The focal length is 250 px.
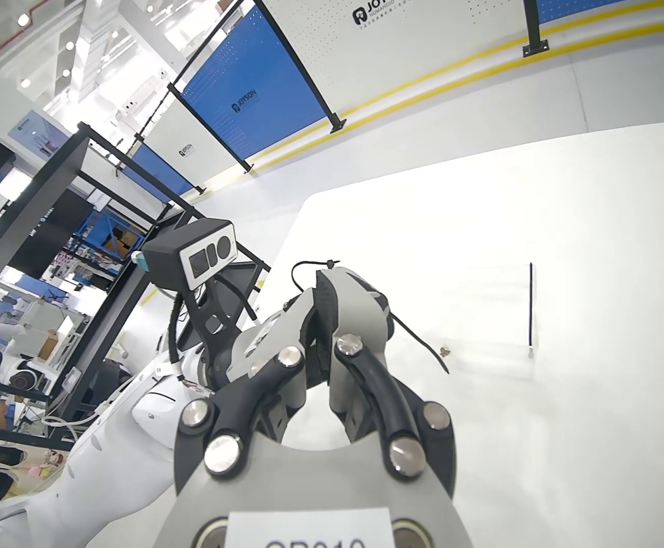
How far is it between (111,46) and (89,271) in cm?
393.3

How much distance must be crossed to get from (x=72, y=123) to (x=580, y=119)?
235.57 inches

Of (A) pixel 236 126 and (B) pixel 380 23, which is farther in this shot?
(A) pixel 236 126

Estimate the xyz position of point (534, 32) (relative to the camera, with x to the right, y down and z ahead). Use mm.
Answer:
(1312, -1485, 1313)

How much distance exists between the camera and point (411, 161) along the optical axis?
1652 millimetres

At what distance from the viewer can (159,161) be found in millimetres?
3712

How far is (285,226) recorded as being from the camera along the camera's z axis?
7.205 ft

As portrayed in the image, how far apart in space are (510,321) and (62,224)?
115.36 inches

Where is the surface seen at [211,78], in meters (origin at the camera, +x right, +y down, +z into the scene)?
(-1.098, -2.010, 2.453)

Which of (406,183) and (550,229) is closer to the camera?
(550,229)

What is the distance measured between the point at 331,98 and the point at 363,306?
278.1cm

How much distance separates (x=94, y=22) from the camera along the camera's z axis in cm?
315.2

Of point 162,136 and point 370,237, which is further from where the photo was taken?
point 162,136

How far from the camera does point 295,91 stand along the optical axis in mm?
2364

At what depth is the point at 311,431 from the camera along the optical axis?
0.353 metres

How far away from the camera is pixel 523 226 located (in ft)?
1.067

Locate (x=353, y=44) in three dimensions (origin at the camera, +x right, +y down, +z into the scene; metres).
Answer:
(0.267, -1.819, 1.866)

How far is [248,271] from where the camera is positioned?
106.4cm

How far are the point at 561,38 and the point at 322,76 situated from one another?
5.625 ft

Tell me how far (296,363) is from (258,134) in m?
3.383

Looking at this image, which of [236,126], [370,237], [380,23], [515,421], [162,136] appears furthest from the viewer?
[162,136]

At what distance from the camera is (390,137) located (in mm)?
1948

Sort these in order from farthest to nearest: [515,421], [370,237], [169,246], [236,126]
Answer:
[236,126] > [370,237] > [515,421] > [169,246]
